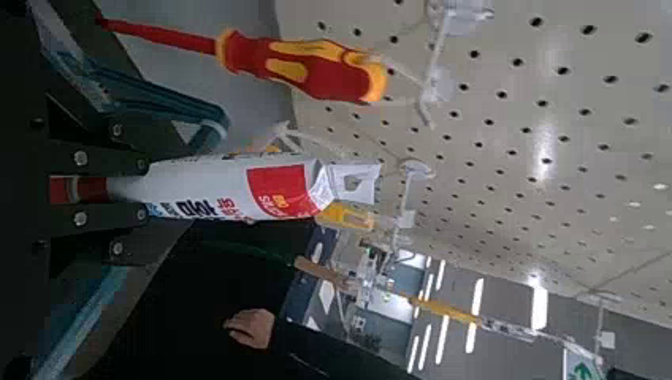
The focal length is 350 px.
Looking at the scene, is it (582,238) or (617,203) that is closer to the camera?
(617,203)

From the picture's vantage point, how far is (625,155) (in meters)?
0.264

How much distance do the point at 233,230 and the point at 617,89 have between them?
129.2cm

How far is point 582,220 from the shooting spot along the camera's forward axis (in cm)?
34.2

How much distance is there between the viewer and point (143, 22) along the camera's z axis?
1.246ft

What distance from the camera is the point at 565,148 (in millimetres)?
277

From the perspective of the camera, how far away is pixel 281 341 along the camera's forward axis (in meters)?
0.805

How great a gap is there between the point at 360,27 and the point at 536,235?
0.303 m

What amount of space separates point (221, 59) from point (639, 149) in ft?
0.990

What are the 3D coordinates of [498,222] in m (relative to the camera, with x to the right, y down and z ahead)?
(0.185, 0.033, 0.395)

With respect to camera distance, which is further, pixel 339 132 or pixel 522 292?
pixel 522 292

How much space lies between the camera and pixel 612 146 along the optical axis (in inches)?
10.26

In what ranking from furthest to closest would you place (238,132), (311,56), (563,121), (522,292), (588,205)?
1. (522,292)
2. (238,132)
3. (588,205)
4. (563,121)
5. (311,56)

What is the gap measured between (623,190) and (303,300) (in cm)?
170.4

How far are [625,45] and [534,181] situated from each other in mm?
141

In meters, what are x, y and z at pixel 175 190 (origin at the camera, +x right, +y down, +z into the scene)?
(-0.056, -0.001, 0.118)

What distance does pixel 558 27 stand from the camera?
206 millimetres

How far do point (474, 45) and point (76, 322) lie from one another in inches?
11.10

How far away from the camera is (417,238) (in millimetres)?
493

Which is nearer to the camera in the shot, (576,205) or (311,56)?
(311,56)

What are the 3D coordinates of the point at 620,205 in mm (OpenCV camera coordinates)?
(254, 10, 307)

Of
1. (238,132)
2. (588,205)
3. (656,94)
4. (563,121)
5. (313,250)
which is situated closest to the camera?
(656,94)

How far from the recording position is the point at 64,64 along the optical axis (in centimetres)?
24.6
